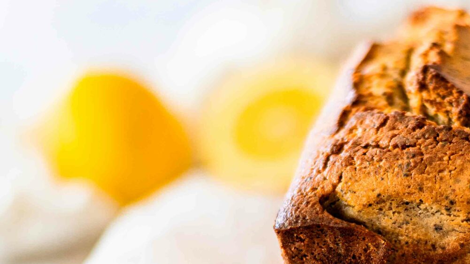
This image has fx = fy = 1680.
[request] Set the gripper width for the blurred yellow lemon at <114, 137>: how wide is it?
[reply] 6.4 centimetres.
[request] The blurred yellow lemon at <114, 137> is how far from the camera?
[reply] 70.2 centimetres.
